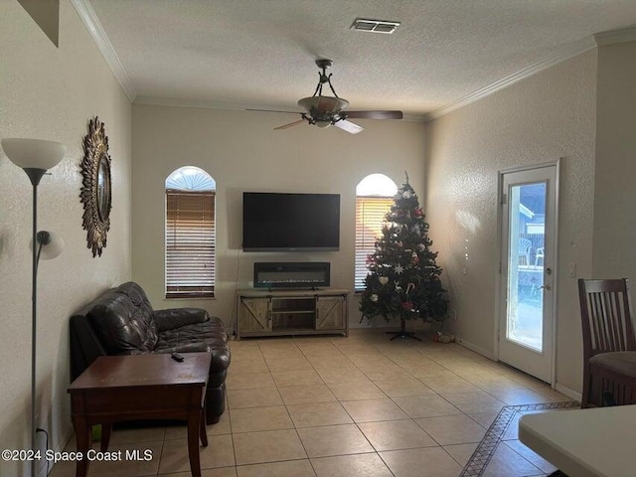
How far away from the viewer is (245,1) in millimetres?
3277

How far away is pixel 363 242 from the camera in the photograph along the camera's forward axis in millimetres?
6836

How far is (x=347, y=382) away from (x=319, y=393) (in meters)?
0.41

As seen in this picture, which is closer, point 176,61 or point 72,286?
point 72,286

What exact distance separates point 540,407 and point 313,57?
144 inches

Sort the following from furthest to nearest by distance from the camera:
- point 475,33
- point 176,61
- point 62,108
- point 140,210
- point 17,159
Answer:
point 140,210 → point 176,61 → point 475,33 → point 62,108 → point 17,159

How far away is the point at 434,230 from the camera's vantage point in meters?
6.71

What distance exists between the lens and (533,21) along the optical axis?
3547 millimetres

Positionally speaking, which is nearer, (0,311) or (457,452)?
(0,311)

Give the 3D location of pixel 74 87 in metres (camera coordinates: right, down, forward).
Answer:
(-1.70, -1.05, 3.26)

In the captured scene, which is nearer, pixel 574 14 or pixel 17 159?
pixel 17 159

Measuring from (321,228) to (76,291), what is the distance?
3638 millimetres

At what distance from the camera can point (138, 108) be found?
19.7 ft

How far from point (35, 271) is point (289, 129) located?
4.62 metres

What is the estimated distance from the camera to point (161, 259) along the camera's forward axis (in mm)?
6133

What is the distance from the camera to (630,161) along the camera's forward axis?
12.3 feet

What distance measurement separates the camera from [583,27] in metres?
3.63

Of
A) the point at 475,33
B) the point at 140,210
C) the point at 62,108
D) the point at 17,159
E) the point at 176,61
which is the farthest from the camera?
the point at 140,210

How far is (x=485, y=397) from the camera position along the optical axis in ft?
13.5

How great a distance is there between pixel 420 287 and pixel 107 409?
432cm

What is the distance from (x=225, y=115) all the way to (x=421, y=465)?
4905mm

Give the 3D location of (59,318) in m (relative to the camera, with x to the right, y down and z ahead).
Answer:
(-1.63, 0.50, 2.95)

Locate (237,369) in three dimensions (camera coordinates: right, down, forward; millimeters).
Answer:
(-837, 1351, 4852)
